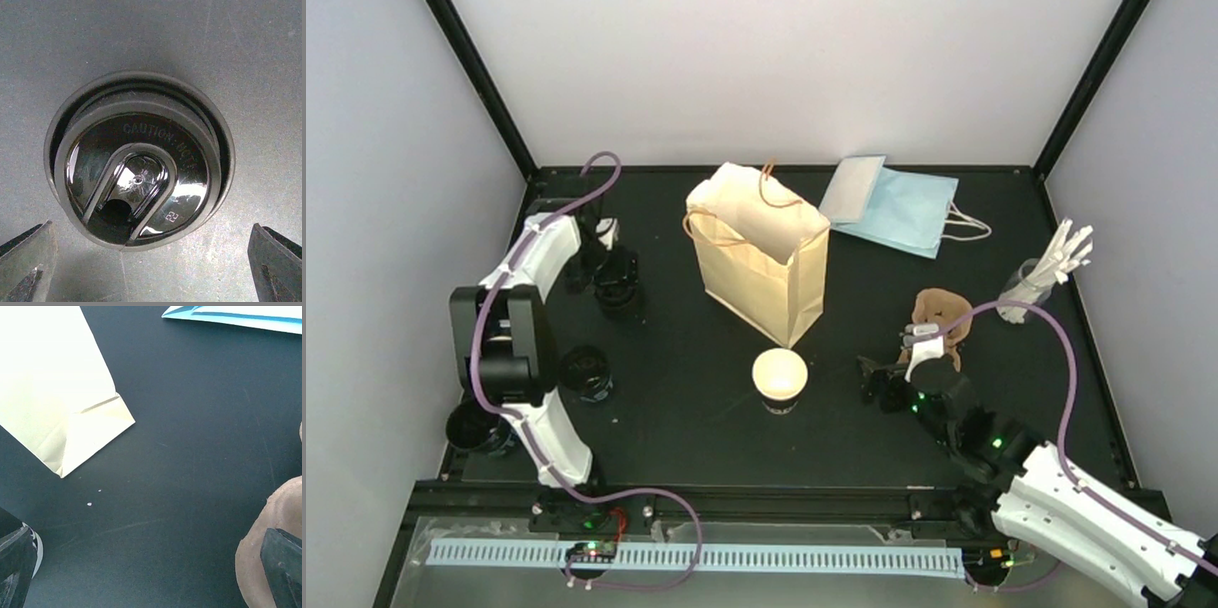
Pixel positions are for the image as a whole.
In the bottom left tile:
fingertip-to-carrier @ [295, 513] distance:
5.3 inches.
